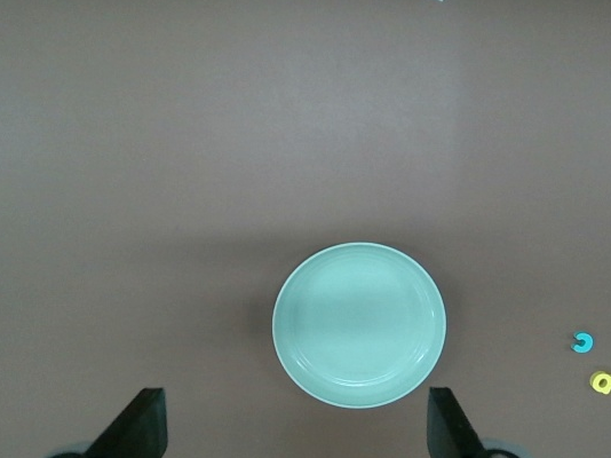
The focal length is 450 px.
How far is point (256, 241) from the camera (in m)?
0.51
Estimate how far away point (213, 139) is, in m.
0.50
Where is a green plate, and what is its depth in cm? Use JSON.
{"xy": [359, 324], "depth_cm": 52.3}
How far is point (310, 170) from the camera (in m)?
0.50
